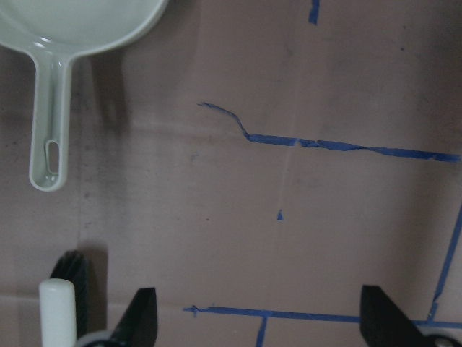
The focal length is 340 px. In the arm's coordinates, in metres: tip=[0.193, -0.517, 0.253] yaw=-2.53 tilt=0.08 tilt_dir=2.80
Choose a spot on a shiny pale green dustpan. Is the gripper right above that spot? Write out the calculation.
Shiny pale green dustpan: pixel (58, 32)
Where the gripper would land: (233, 184)
Gap right in the image ≈ -0.187 m
Gap up in the image ≈ 0.178 m
Image right, in the arm's axes = (cos(yaw), sin(yaw)) = (cos(-2.53), sin(-2.53)) = (-0.819, -0.574)
Image up, in the arm's axes = (-sin(yaw), cos(yaw)) = (0.574, -0.819)
Move = gap right × image right + gap up × image up = -0.187 × (-0.819, -0.574) + 0.178 × (0.574, -0.819) = (0.255, -0.038) m
Target = tip + move = (0.193, -0.517) + (0.255, -0.038) = (0.448, -0.555) m
Distance to move = √(0.255² + (-0.038)²) = 0.258 m
Lined up (within 0.02 m)? 0.258 ≥ 0.02, so no
